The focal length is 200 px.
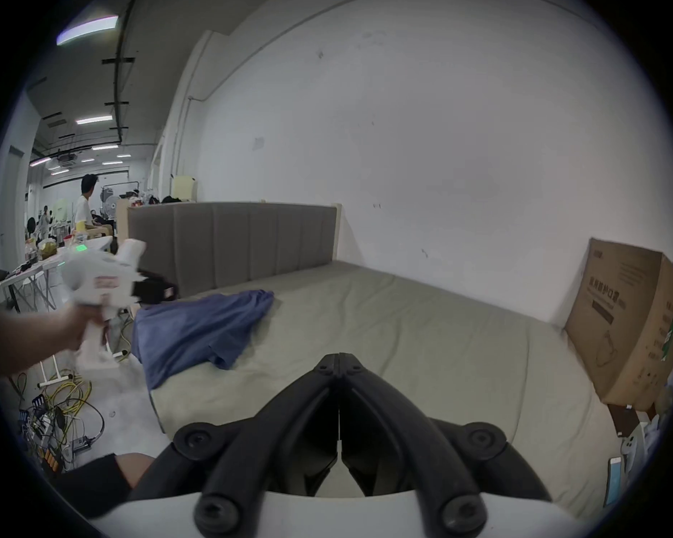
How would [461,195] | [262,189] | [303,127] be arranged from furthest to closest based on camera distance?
[262,189] → [303,127] → [461,195]

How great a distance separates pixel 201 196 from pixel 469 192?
3788 mm

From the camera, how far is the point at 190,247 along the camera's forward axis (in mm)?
631

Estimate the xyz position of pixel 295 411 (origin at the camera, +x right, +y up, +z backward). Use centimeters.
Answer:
(-1.5, -5.1, -6.1)

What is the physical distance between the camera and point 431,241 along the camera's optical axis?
40.63 inches

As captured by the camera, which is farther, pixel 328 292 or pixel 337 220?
pixel 337 220

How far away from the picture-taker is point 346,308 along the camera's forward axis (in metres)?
0.723

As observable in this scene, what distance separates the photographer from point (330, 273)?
1.107 meters

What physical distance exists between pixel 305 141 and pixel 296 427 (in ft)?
5.741

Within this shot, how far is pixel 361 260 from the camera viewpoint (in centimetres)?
132.1

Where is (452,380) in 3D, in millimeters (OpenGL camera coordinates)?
(279, -267, -391)

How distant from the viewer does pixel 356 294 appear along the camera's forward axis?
851 millimetres

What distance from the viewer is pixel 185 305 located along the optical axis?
0.562m

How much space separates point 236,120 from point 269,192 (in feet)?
4.634

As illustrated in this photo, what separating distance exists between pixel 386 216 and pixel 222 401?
1159 millimetres

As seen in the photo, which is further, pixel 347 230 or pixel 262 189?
pixel 262 189

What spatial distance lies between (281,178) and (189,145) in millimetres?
3273

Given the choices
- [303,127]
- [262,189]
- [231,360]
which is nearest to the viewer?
[231,360]

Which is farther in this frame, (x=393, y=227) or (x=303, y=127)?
(x=303, y=127)

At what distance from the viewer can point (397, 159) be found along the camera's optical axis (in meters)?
1.052

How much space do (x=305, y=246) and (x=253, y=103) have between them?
2080 mm

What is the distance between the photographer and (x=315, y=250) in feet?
3.991

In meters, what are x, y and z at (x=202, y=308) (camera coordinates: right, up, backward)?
(-0.430, -0.124, -0.559)
